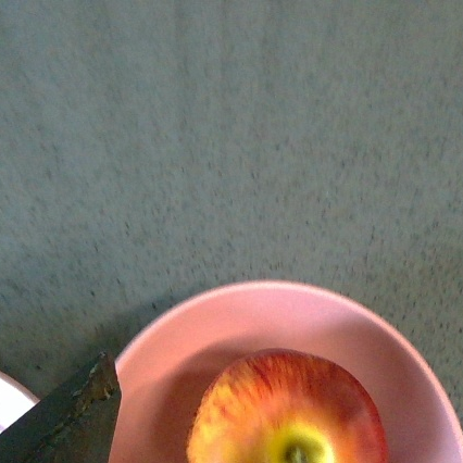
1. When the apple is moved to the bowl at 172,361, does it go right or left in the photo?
left
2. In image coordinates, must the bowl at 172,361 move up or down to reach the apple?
down
